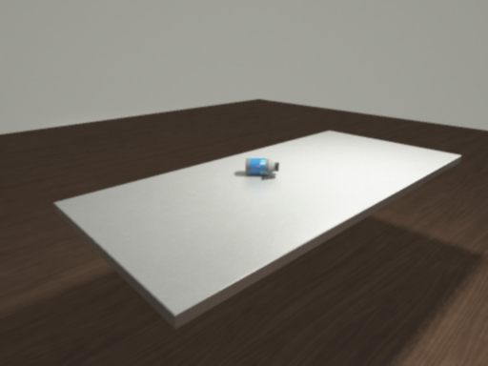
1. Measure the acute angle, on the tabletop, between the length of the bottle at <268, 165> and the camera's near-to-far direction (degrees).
approximately 85°
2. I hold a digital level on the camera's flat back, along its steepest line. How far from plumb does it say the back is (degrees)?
approximately 21°
